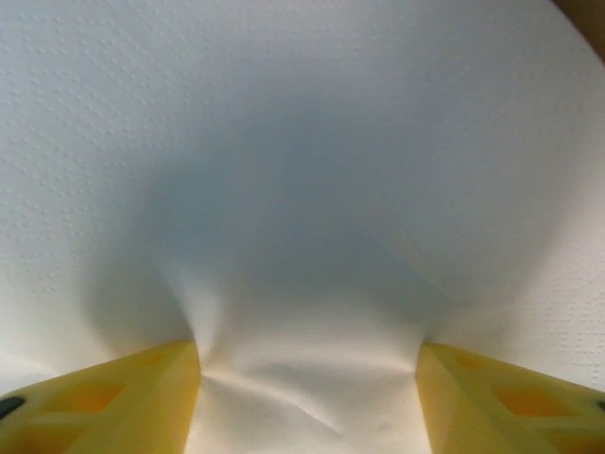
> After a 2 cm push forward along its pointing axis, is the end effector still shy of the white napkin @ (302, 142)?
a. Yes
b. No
b
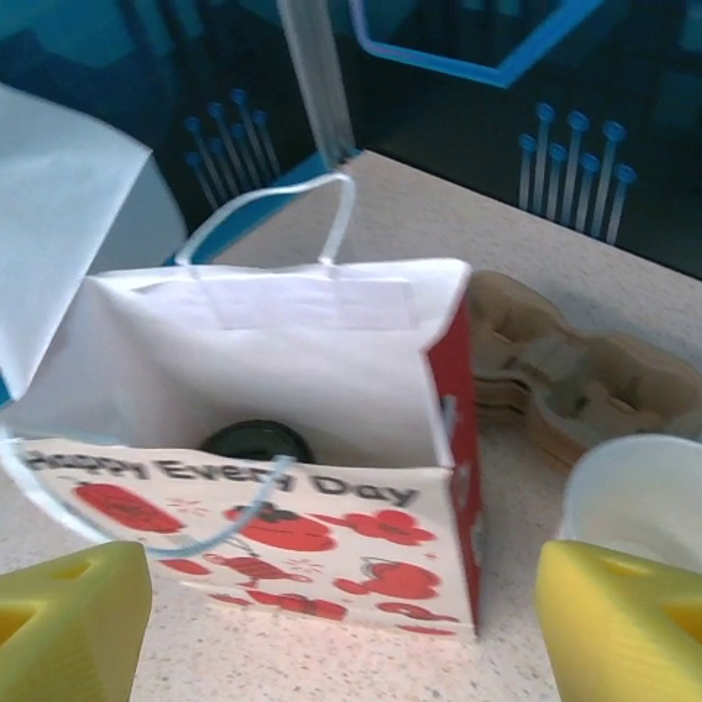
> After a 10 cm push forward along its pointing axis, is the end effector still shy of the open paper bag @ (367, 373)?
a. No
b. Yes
b
